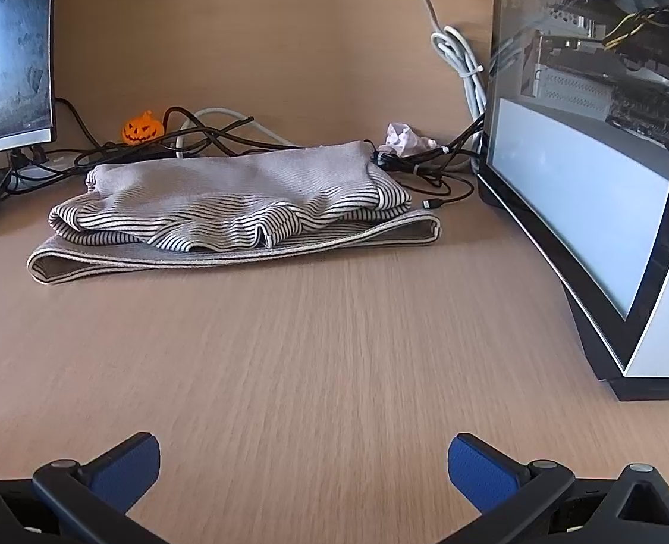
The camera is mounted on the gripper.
Operator: Range to the computer case @ <642, 167>?
Robot: about 7.8 in
Operator: Which is more close to camera, the wooden desk @ <297, 358> or point <166, 172>?
Robot: the wooden desk @ <297, 358>
Operator: Let me know how far beyond point <493, 541> the small orange pumpkin @ <142, 129> sits along the viewing direction.
Robot: about 18.8 in
